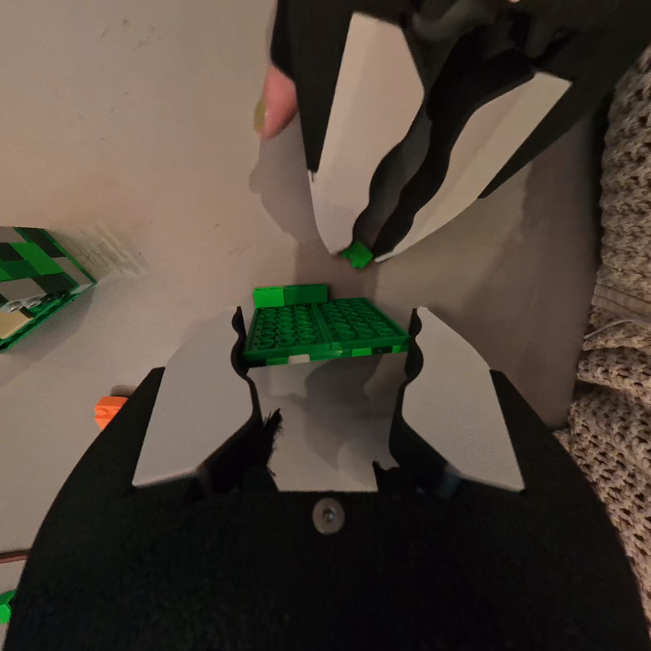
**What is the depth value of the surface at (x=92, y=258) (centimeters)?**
About 13.8 centimeters

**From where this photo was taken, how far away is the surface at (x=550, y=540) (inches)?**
About 2.0 inches

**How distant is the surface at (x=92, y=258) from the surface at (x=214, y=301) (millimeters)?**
About 61 millimeters

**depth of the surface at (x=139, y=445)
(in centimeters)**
About 6.5 centimeters

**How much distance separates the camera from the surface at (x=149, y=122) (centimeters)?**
About 12.6 centimeters

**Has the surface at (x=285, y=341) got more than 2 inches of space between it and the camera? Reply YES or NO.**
YES

